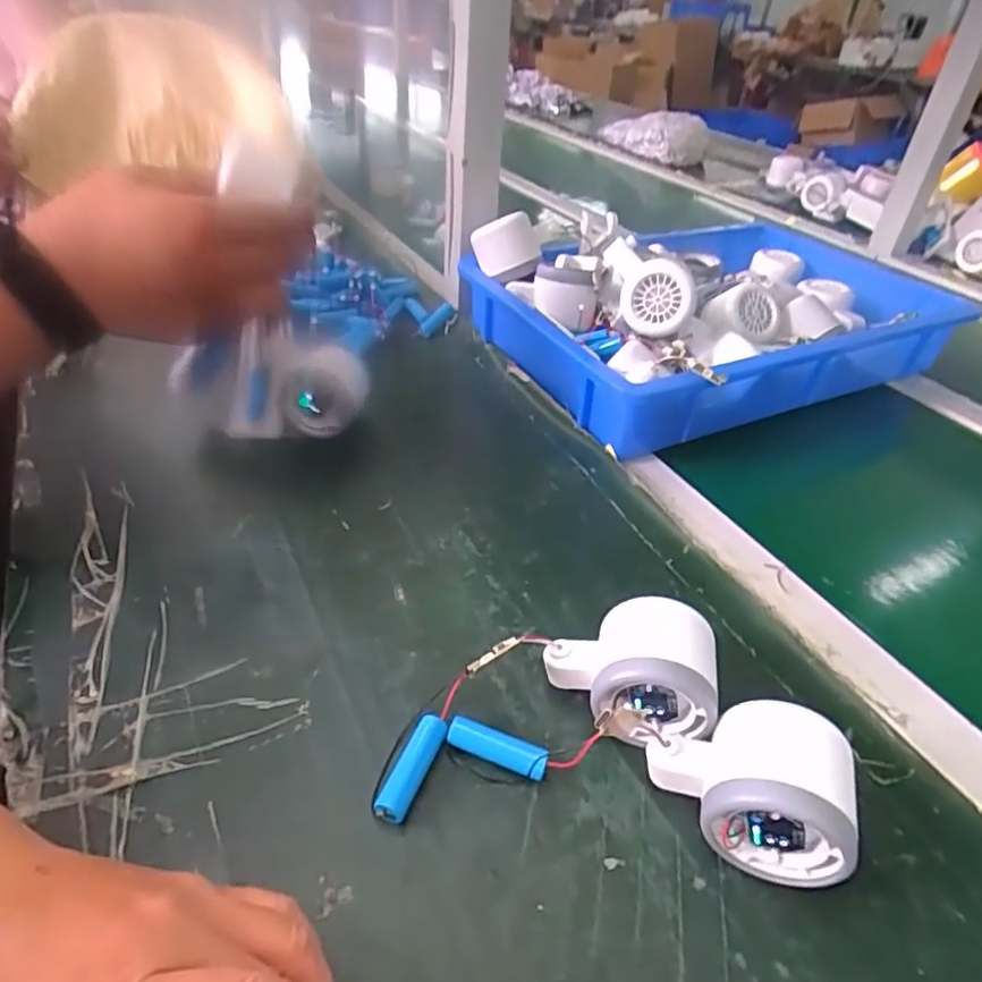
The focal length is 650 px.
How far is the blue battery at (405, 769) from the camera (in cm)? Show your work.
Edges: (436, 715), (384, 819)
Real size ≈ 5.5 cm
Size in pixels = √((436 − 384)² + (819 − 715)²) = 116 px
Depth = focal length × real size ÷ size in pixels = 650 × 5.5 ÷ 116 = 30.8 cm
